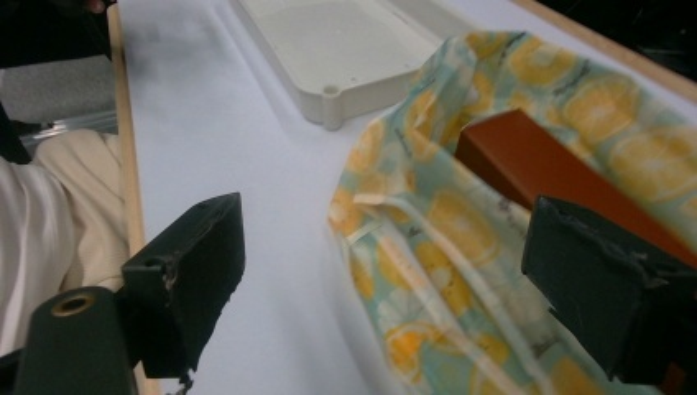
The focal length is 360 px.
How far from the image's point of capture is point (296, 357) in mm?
197

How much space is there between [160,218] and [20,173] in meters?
0.148

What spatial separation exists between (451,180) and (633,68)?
1.311ft

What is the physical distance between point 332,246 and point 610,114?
0.212 meters

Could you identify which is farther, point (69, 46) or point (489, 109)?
point (69, 46)

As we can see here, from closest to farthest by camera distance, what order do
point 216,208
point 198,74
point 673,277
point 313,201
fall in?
point 673,277, point 216,208, point 313,201, point 198,74

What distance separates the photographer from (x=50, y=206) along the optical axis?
0.286 m

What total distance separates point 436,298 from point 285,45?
33.4cm

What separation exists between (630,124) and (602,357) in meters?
0.227

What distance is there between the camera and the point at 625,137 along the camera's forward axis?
0.760 ft

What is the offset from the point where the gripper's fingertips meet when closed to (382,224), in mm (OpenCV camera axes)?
(14, 12, 125)

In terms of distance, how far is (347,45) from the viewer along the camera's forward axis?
1.345 feet

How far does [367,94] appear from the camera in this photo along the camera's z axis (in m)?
0.309

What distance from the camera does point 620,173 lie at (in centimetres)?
22.9

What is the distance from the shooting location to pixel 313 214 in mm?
258

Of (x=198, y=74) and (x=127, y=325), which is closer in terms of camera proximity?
(x=127, y=325)

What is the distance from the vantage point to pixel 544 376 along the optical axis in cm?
17.1

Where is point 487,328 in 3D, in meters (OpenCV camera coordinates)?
(0.074, 0.069, 0.188)

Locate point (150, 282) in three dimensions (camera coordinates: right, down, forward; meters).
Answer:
(-0.034, 0.015, 0.062)

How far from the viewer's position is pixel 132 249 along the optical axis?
241 mm

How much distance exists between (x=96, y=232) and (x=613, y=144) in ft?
1.309

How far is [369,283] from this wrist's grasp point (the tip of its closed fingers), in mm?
115

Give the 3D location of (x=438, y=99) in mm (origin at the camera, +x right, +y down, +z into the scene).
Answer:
(55, -60, 219)

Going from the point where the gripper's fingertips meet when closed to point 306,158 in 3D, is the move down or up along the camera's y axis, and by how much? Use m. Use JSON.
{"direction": "up", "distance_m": 0.038}

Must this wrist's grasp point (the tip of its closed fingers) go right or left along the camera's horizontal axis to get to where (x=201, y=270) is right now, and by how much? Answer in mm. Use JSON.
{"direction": "left", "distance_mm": 39}

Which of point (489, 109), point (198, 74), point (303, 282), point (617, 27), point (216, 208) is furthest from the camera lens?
point (617, 27)

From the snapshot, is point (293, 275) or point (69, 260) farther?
point (69, 260)
